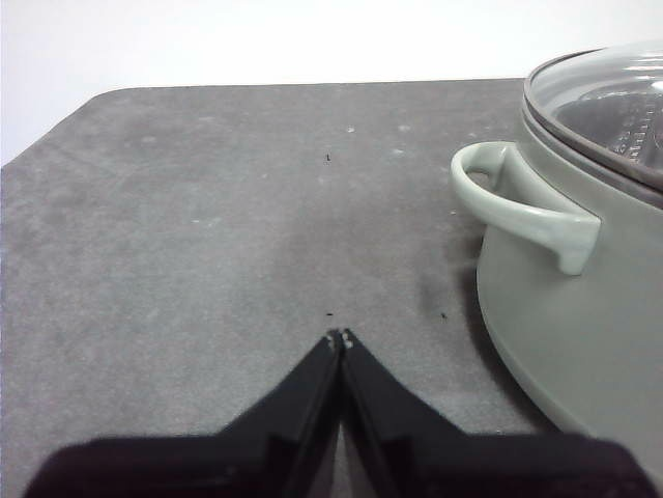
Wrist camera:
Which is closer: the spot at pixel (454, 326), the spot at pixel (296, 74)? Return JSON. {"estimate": "spot at pixel (454, 326)"}
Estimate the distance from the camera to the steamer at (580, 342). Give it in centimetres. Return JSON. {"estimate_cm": 18.6}
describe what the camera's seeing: A grey tabletop fills most of the view, with a white background behind it. On the right is part of a pale grey-green pot or cooker with a side handle and a clear lid. Dark gripper fingers come in from the bottom and nothing is visible between them.
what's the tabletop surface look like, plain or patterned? mottled grey with small specks
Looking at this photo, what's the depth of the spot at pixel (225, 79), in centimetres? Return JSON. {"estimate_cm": 73.8}
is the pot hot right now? can't tell from a photo
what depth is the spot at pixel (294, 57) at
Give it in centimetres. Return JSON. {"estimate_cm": 72.5}
